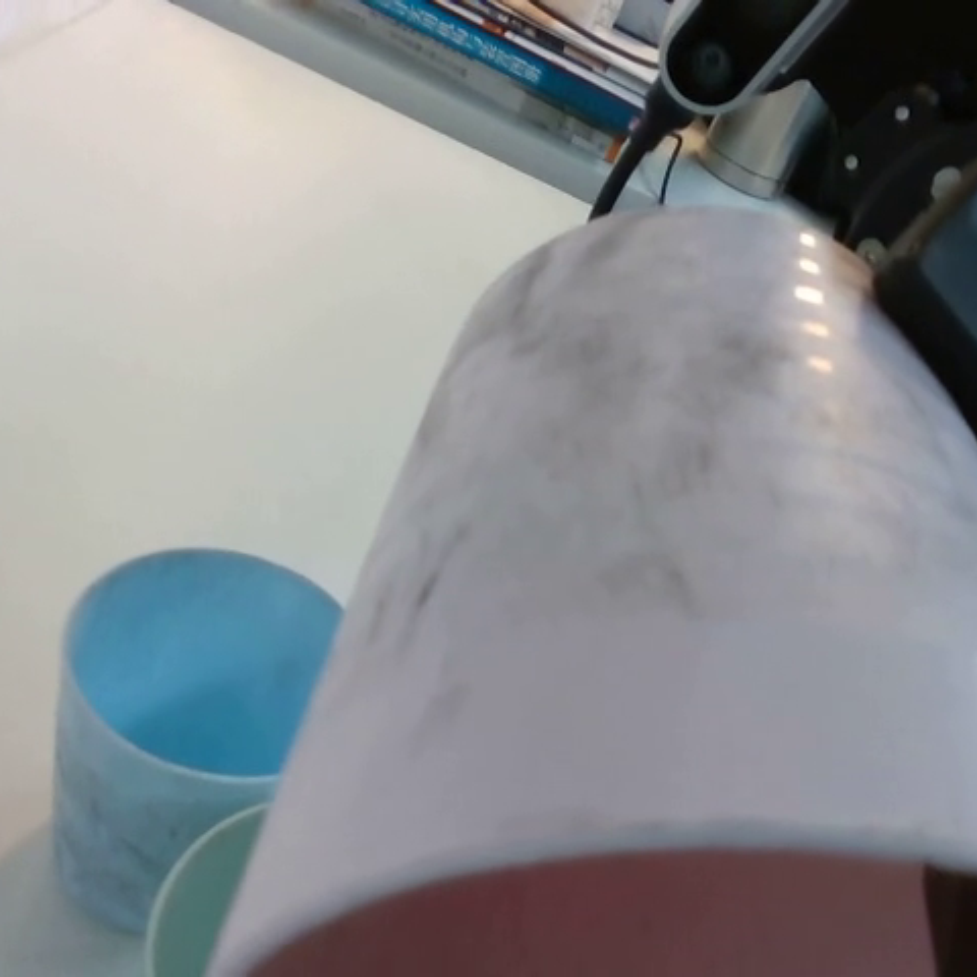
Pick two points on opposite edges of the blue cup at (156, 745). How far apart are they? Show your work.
True size ≈ 11.3 cm
Endpoints: (93, 916), (228, 552)
Size in the image = √((228 − 93)² + (916 − 552)²) = 388 px
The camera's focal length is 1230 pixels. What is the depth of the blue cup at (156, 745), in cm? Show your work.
Distance = focal length × true size / size in the image = 1230 × 11.3 / 388 = 35.8 cm
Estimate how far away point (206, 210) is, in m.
0.757
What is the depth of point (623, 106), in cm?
117.8
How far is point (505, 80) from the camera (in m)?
1.196
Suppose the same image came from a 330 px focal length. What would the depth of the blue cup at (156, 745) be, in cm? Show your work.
Distance = focal length × true size / size in the image = 330 × 11.3 / 388 = 9.6 cm
